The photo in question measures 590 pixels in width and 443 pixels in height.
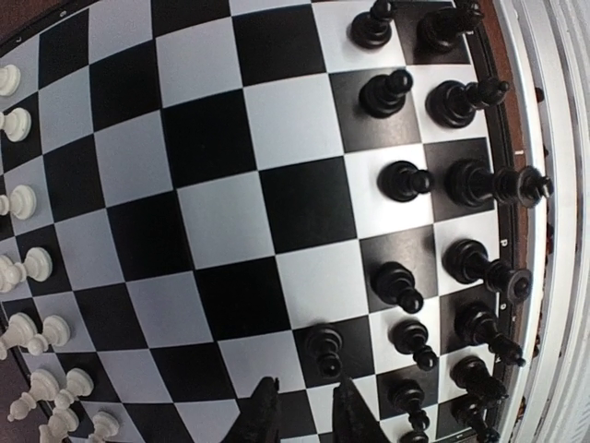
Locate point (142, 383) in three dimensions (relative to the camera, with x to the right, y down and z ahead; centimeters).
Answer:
(-7.7, 7.3, 12.2)

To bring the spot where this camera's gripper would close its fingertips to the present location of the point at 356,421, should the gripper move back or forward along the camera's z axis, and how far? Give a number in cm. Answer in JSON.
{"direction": "back", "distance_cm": 2.7}

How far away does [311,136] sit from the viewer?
0.108 metres

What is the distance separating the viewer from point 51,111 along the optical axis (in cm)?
9.9

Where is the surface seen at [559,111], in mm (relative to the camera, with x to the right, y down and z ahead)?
(146, -68, 127)

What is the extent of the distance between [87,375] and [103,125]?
12.0cm

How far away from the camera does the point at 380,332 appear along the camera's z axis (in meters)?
0.122

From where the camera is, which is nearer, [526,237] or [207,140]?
[207,140]

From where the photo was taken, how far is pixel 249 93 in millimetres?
104

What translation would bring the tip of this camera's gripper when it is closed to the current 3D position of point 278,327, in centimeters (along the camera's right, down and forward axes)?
(-1.1, -1.4, 2.6)

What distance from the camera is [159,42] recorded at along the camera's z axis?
0.099 metres

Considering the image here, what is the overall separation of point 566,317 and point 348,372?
15.7cm

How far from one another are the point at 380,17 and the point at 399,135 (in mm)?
44

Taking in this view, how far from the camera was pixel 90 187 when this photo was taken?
0.106m

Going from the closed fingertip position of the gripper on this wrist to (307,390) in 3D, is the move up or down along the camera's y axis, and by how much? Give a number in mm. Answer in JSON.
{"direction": "down", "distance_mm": 18}

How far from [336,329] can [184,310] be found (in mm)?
62

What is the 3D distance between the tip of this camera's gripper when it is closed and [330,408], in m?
0.048

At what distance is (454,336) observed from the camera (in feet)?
0.411

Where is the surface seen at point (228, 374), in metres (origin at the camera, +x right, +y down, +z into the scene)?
(-0.033, 0.062, 0.123)

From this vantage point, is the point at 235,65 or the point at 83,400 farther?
the point at 83,400

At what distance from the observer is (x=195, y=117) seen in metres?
0.105

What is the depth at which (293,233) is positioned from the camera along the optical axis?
0.113m

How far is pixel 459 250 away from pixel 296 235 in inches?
2.55

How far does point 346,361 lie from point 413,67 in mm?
123

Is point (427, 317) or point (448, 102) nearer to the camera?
point (448, 102)
